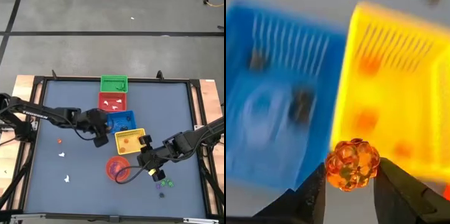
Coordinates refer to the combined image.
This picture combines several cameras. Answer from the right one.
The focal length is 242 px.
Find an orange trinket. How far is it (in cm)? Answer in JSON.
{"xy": [352, 164], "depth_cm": 10.0}
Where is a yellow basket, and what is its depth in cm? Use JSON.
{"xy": [404, 103], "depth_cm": 26.8}
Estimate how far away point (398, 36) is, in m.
0.251
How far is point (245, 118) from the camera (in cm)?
23.1
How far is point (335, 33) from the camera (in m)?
0.221
